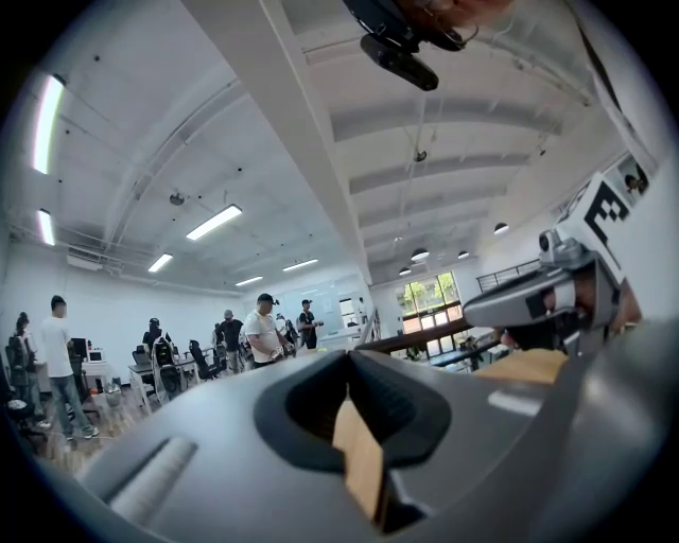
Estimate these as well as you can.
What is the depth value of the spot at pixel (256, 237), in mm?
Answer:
4112mm
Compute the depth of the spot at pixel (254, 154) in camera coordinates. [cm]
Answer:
191.5cm
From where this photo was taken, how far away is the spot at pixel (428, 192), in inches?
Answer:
154.5in
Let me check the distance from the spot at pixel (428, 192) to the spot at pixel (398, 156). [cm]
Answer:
180.4cm
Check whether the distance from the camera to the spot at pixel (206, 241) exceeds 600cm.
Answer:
no
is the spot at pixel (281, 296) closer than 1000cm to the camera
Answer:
yes
